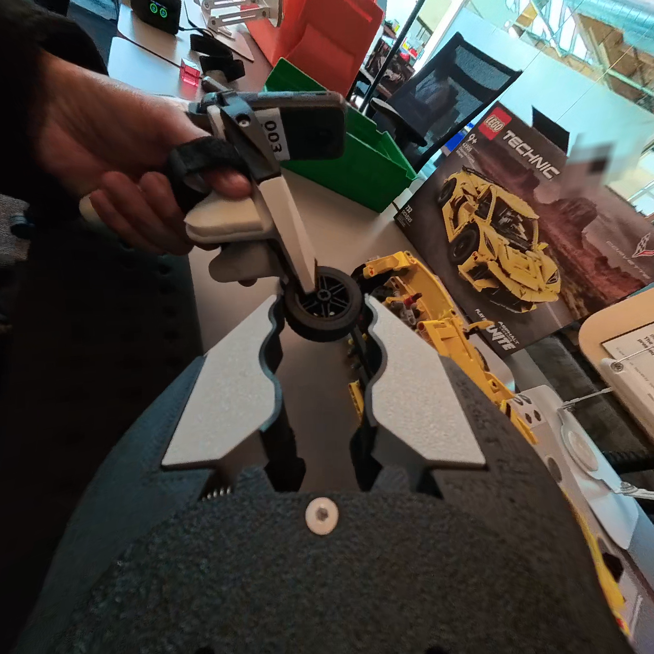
Distance of the spot at pixel (266, 532) from the lens? Answer: 4.7 cm
What's the range from the camera to the spot at pixel (243, 299)? Answer: 27.8 cm
How far is the spot at pixel (637, 514) from me, looking through this camera? Answer: 43.9 cm
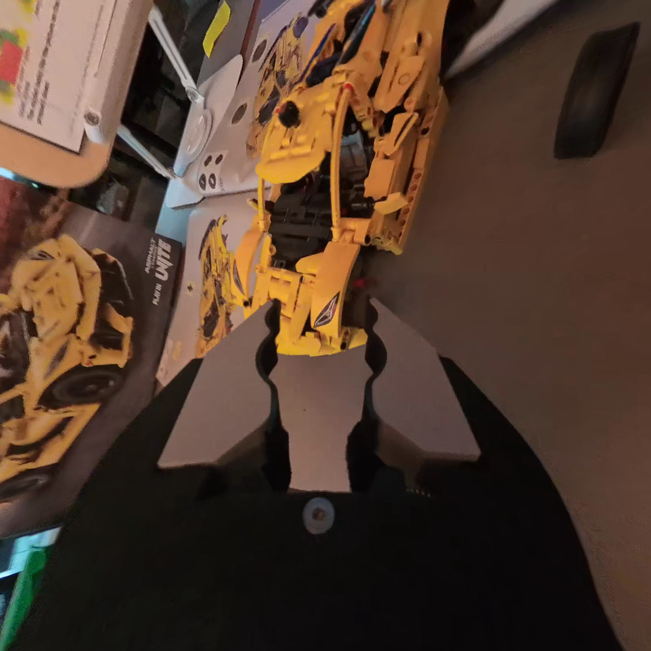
Distance of the spot at pixel (26, 46) from the lens? Answer: 26.6 cm
What's the range from the camera to the spot at pixel (640, 225)? Answer: 11.7 cm
How far is the spot at pixel (226, 3) from me, looking through this camera? Answer: 48.2 cm
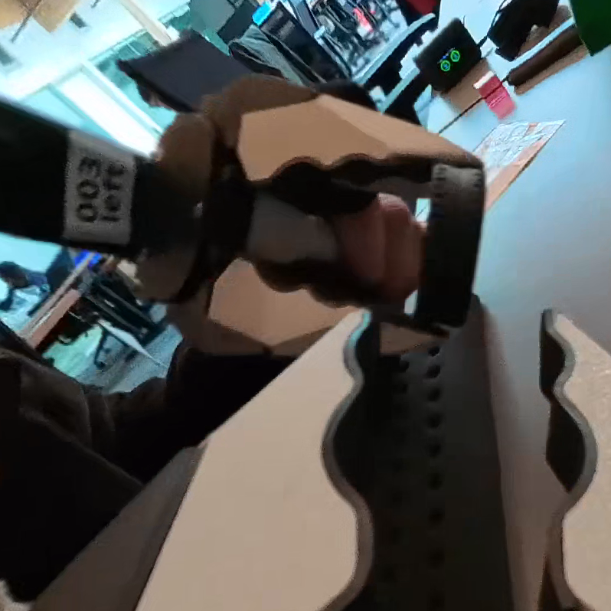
Distance of the spot at pixel (125, 554) from the lens? Answer: 8.1 cm
What's the range from the camera to the spot at pixel (542, 112)? Answer: 55.7 cm
How far is the spot at pixel (153, 398) from me, looking through this camera? Answer: 45.1 cm
